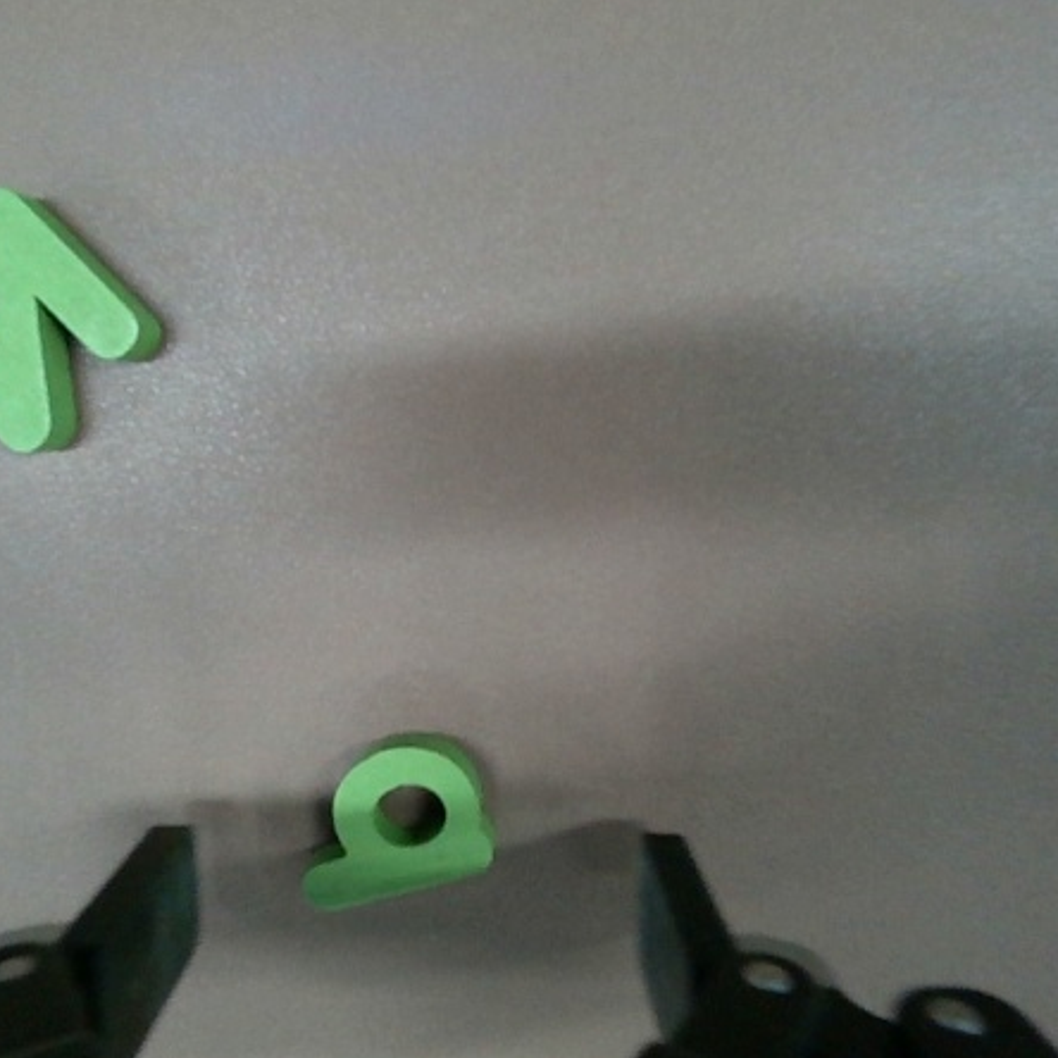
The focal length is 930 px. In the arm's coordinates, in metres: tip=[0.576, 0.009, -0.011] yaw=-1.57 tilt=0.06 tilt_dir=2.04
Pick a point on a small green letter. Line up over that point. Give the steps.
Small green letter: at (399, 820)
Where the gripper would land: (416, 890)
Offset right in the picture ≈ -0.002 m
Offset up in the picture ≈ 0.016 m
Picture right, in the arm's axes = (cos(yaw), sin(yaw)) = (cos(-1.57), sin(-1.57)) = (0.001, -1.000)
Picture up, in the arm's axes = (-sin(yaw), cos(yaw)) = (1.000, 0.001)
Move = offset right × picture right + offset up × picture up = -0.002 × (0.001, -1.000) + 0.016 × (1.000, 0.001) = (0.016, 0.002) m
New position = tip + move = (0.576, 0.009) + (0.016, 0.002) = (0.592, 0.011) m
Length of the move = √(0.016² + 0.002²) = 0.016 m
Lined up to begin with (within 0.02 m)? 0.016 < 0.02, so yes
